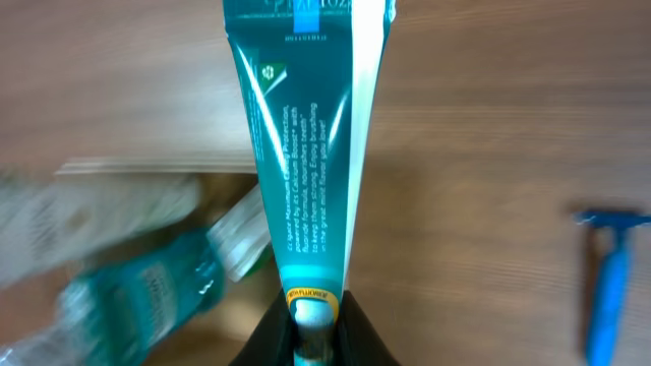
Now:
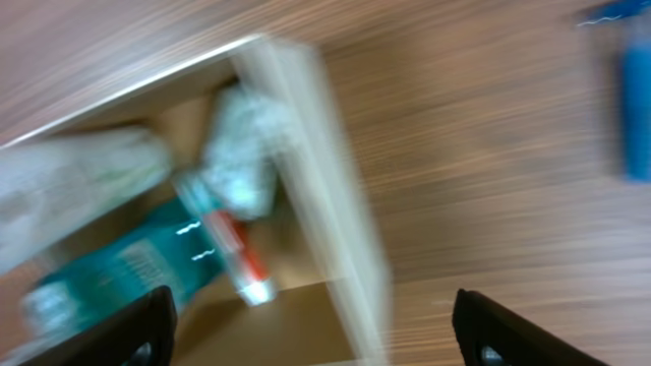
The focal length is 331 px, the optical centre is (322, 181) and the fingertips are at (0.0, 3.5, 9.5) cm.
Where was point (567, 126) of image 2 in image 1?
[545, 295]
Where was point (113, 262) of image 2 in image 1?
[135, 280]
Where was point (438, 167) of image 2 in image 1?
[421, 288]
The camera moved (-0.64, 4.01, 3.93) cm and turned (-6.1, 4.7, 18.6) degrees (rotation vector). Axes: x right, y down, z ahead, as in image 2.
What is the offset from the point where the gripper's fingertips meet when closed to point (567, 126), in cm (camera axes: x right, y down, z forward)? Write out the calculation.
In image 1: (545, 295)
Lens distortion: small
Without the rotation = (545, 295) rotated by (6.1, -4.7, -18.6) degrees = (521, 186)
Disparity in y = 186 - 126 = 60 px
Pixels from centre = 186 - 181 = 5 px
Depth = (focal length * move down - pixels from centre * move ahead) / disparity = (331 * 4.01 - 5 * 3.93) / 60 = (1327.31 - 19.65) / 60 = 1307.66 / 60 = 21.8 cm
Right of the camera: about 16.4 cm
Down from the camera: about -3.7 cm
Offset = (right, down, depth) - fingertips = (16.4, -3.7, 21.8) - (0.0, 3.5, 9.5) = (16.4, -7.2, 12.3) cm
Would closing now pinch that exact spot? no
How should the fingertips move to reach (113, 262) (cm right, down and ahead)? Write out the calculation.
In image 1: (135, 280)
Lens distortion: small
Without the rotation = (135, 280) rotated by (6.1, -4.7, -18.6) degrees = (142, 306)
Disparity in y = 306 - 262 = 44 px
Pixels from centre = 306 - 181 = 125 px
Depth = (focal length * move down - pixels from centre * move ahead) / disparity = (331 * 4.01 - 125 * 3.93) / 44 = (1327.31 - 491.25) / 44 = 836.06 / 44 = 19.0 cm
Right of the camera = (x - centre x) * depth / focal length = (113 - 322) * 19.0 / 331 = -12.0 cm
Down from the camera = (y - centre y) * depth / focal length = (262 - 181) * 19.0 / 331 = 4.6 cm
Offset = (right, down, depth) - fingertips = (-12.0, 4.6, 19.0) - (0.0, 3.5, 9.5) = (-12.0, 1.1, 9.5) cm
Would closing now pinch that exact spot? no
